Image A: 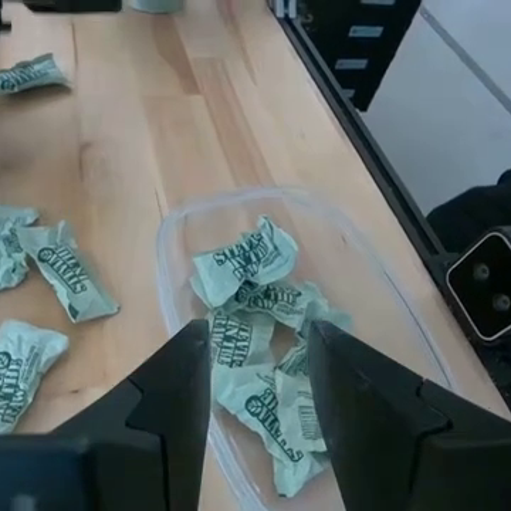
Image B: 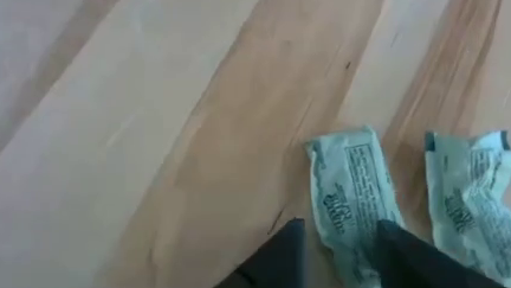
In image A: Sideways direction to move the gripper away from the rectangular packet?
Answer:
right
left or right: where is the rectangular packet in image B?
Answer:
right
